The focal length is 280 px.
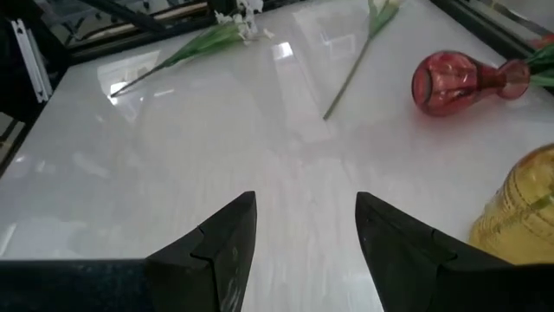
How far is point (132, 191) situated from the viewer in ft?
1.120

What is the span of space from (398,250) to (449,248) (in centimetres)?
1.3

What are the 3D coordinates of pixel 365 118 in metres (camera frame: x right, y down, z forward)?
(0.102, -0.048, 0.341)

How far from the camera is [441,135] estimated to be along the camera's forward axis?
0.996 feet

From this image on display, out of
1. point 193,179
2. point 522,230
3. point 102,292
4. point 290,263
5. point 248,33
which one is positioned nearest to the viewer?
point 102,292

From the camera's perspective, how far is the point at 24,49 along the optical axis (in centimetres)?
52.3

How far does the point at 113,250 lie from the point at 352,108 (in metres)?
0.319

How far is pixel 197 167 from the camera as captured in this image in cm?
34.4

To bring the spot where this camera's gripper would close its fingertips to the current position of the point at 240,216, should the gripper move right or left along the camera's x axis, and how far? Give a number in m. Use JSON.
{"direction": "left", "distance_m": 0.022}

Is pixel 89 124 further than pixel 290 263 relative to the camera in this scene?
Yes

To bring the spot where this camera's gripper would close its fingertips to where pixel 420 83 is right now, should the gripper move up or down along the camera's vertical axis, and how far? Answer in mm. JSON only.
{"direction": "up", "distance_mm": 97}

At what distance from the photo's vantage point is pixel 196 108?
418 millimetres

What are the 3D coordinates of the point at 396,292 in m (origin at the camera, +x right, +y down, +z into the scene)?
(0.031, 0.036, 0.075)

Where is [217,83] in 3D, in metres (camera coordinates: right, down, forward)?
(-0.102, -0.118, 0.448)

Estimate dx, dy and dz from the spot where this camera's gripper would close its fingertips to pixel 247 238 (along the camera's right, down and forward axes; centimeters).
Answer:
(-2.1, 0.6, -2.4)

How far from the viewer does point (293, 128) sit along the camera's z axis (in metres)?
0.354

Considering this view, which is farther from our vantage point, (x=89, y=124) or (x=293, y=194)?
(x=89, y=124)

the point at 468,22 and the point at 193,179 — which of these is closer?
the point at 193,179

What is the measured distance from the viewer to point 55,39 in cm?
56.4

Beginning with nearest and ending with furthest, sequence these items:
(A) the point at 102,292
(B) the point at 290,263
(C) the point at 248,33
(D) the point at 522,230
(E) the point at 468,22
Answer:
(A) the point at 102,292
(D) the point at 522,230
(B) the point at 290,263
(E) the point at 468,22
(C) the point at 248,33

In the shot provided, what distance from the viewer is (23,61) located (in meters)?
0.576

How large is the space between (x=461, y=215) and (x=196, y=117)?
342 mm

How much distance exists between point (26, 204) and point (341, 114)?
42.7cm

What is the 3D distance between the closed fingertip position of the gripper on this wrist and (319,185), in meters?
0.189

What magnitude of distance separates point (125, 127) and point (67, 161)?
0.300 ft

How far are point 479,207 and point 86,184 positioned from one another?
44.9 centimetres

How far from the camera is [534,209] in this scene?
16.3 centimetres
